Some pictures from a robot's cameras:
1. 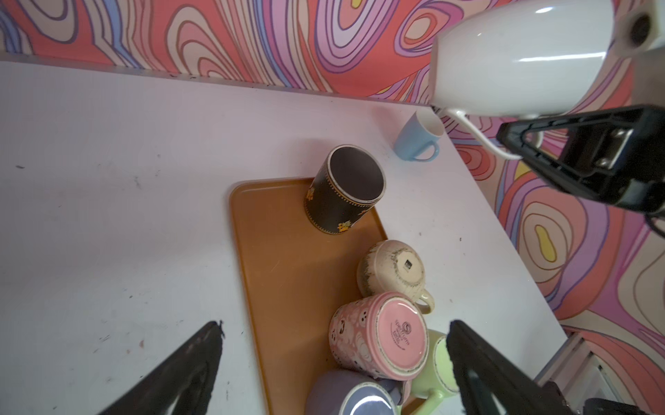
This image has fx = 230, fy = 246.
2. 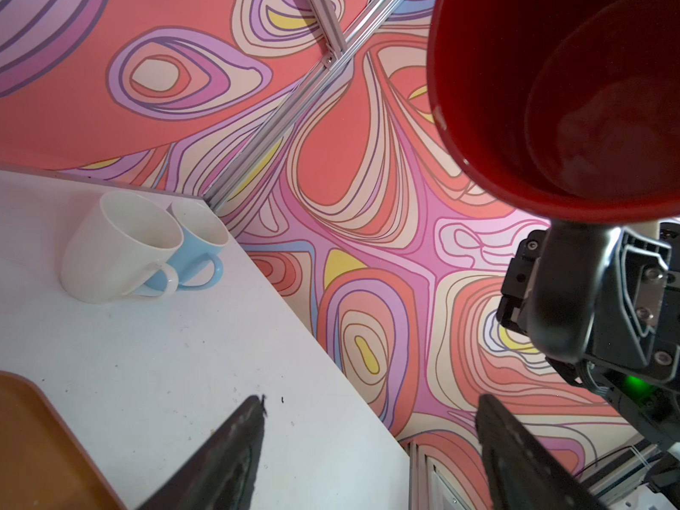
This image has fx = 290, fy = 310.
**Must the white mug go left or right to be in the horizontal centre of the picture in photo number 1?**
Left.

